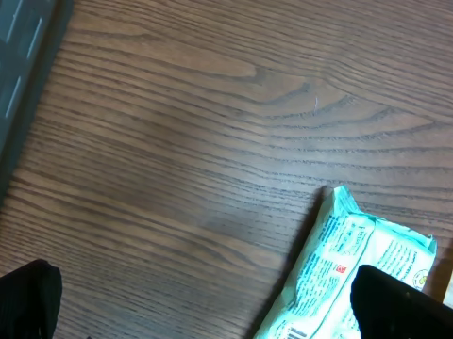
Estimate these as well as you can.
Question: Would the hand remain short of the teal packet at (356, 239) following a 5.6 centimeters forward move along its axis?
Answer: Yes

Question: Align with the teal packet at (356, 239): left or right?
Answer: right

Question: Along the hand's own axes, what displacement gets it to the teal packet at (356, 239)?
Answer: 9.2 centimeters right, then 4.5 centimeters down, then 7.5 centimeters forward

